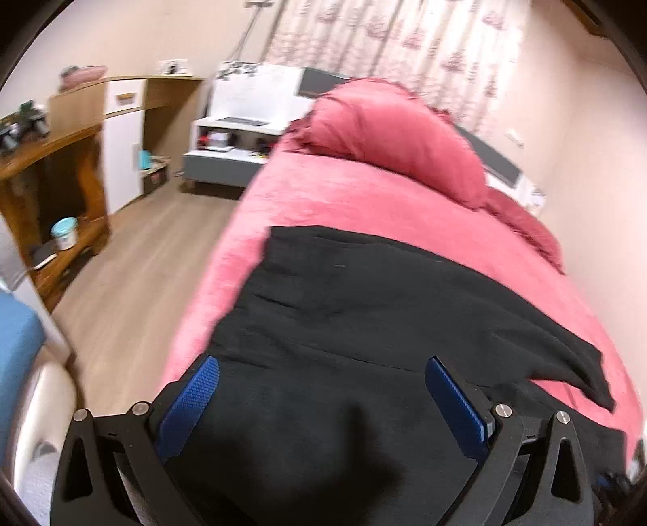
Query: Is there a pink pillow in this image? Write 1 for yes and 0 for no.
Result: 1
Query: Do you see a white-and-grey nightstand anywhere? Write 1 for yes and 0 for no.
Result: 1
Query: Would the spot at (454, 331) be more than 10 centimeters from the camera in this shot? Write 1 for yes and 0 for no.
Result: 1
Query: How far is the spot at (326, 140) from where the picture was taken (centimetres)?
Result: Roughly 72.9 centimeters.
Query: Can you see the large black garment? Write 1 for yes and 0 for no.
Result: 1
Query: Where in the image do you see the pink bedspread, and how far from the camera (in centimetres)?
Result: (343, 194), 50.1 centimeters
